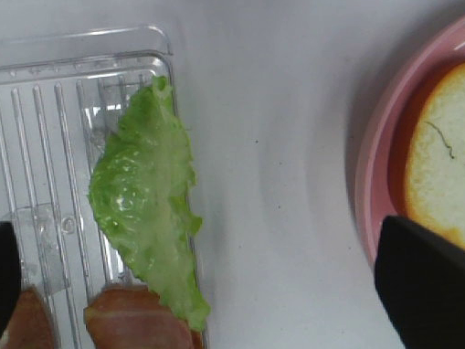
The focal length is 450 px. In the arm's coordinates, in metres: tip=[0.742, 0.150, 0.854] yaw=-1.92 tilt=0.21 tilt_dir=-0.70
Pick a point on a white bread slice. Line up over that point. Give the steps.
White bread slice: at (449, 163)
Going straight down, the gripper lands at: (181, 173)
Gap right in the picture: about 0.136 m
Gap up in the picture: about 0.002 m
Picture right, in the arm's axes = (cos(yaw), sin(yaw)) = (cos(-1.92), sin(-1.92)) = (-0.342, -0.940)
Picture up, in the arm's axes = (-sin(yaw), cos(yaw)) = (0.940, -0.342)
Move = gap right * picture right + gap up * picture up = 0.136 * (-0.342, -0.940) + 0.002 * (0.940, -0.342) = (-0.045, -0.129) m
New position = tip + move = (0.742, 0.150) + (-0.045, -0.129) = (0.697, 0.021) m
Length of the move = sqrt((-0.045)^2 + (-0.129)^2) = 0.137 m
Lined up before the move (within 0.02 m)? 0.137 >= 0.02, so no
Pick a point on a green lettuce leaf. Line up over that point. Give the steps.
Green lettuce leaf: at (142, 179)
Going straight down, the gripper lands at: (181, 173)
Gap right in the picture: about -0.017 m
Gap up in the picture: about -0.011 m
Picture right, in the arm's axes = (cos(yaw), sin(yaw)) = (cos(-1.92), sin(-1.92)) = (-0.342, -0.940)
Picture up, in the arm's axes = (-sin(yaw), cos(yaw)) = (0.940, -0.342)
Move = gap right * picture right + gap up * picture up = -0.017 * (-0.342, -0.940) + (-0.011) * (0.940, -0.342) = (-0.005, 0.020) m
New position = tip + move = (0.742, 0.150) + (-0.005, 0.020) = (0.737, 0.170) m
Length of the move = sqrt((-0.005)^2 + 0.020^2) = 0.021 m
Lined up before the move (within 0.02 m)? 0.021 >= 0.02, so no
